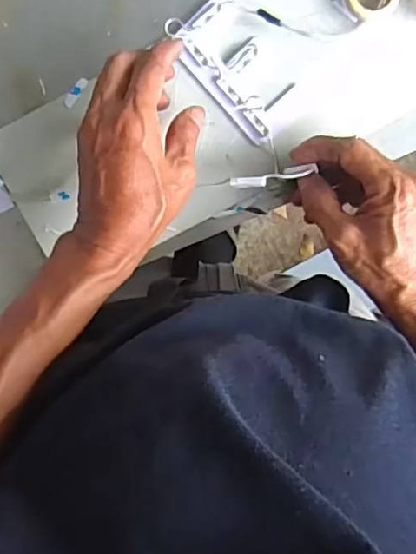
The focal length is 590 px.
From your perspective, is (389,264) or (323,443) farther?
(389,264)

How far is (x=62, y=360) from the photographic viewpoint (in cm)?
36.7

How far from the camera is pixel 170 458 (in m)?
0.280

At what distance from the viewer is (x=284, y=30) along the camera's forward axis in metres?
0.444

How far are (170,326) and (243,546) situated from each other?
5.61 inches

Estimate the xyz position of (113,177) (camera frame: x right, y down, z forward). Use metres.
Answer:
(-0.060, -0.063, 0.369)

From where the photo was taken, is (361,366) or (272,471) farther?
(361,366)

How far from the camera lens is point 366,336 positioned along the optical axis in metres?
0.355

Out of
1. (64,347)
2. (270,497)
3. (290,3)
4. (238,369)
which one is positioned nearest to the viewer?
(270,497)

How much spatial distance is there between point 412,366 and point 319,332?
0.055 meters

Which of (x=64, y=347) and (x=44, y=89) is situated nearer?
(x=64, y=347)

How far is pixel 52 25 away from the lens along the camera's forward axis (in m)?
0.445

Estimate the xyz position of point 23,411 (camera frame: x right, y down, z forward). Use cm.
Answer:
(-10.8, 7.8, 34.6)

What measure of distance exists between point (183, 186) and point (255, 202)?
3.97 inches

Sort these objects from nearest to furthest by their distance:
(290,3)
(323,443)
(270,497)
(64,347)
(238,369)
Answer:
1. (270,497)
2. (323,443)
3. (238,369)
4. (64,347)
5. (290,3)

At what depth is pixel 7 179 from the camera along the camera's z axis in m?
0.462

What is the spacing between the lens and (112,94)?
37.5cm

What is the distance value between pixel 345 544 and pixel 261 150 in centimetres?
30.1

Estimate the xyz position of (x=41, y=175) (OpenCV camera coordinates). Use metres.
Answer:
(-0.131, -0.080, 0.458)

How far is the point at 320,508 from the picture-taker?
251 mm

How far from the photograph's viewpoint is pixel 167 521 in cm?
26.2

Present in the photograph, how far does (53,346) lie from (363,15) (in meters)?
0.332

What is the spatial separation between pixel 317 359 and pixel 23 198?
26.9 cm
